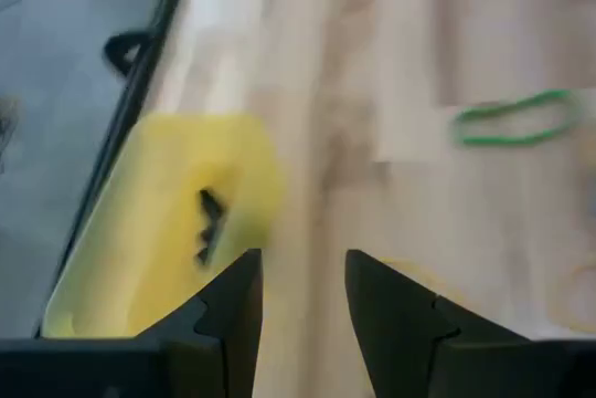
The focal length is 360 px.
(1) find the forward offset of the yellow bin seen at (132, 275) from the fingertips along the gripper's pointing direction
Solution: About 17.8cm
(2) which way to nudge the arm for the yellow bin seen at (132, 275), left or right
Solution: Left
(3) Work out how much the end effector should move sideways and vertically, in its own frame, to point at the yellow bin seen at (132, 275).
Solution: 13.4cm to the left, 11.3cm down
